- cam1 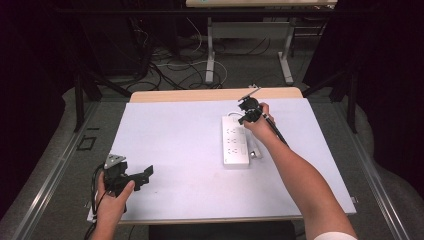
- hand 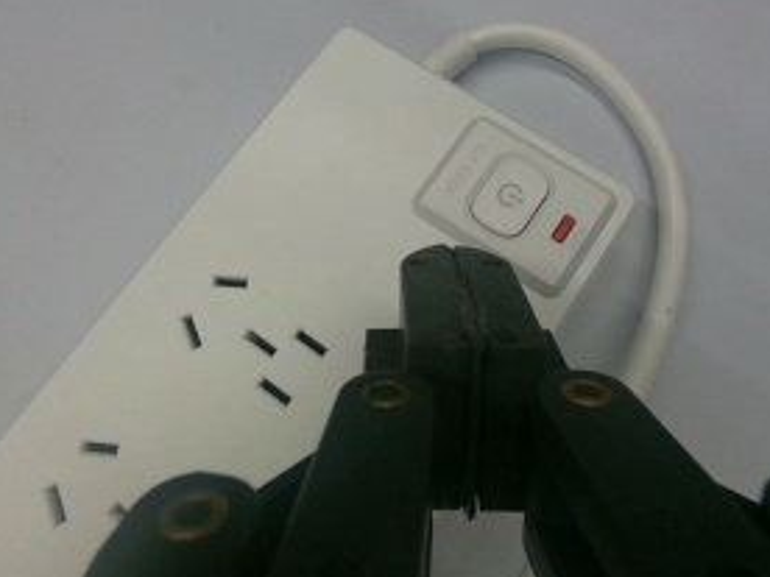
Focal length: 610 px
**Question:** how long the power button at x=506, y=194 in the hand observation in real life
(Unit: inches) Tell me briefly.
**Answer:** Around 0.7 inches, longest side.

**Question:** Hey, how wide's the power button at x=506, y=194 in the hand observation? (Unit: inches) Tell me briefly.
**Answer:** Something like 0.5 inches.

